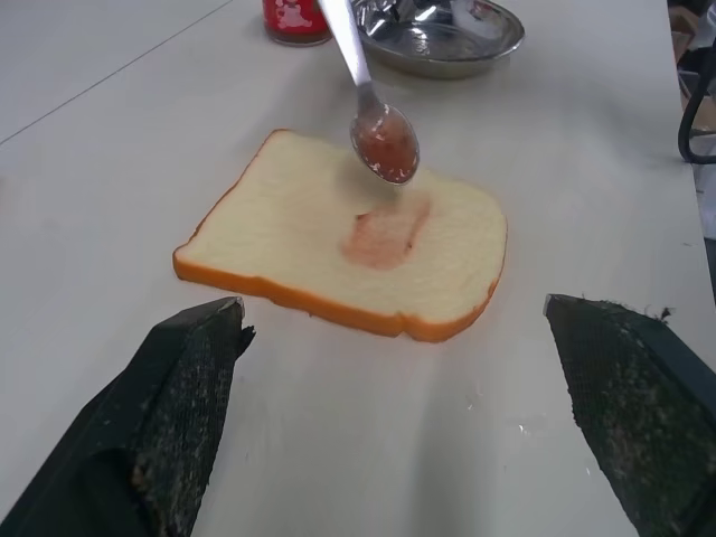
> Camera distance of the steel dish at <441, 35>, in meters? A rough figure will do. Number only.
0.38
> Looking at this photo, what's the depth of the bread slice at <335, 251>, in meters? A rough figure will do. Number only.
0.20
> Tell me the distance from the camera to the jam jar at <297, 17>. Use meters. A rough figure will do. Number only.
0.34
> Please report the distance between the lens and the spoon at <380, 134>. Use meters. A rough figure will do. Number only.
0.20
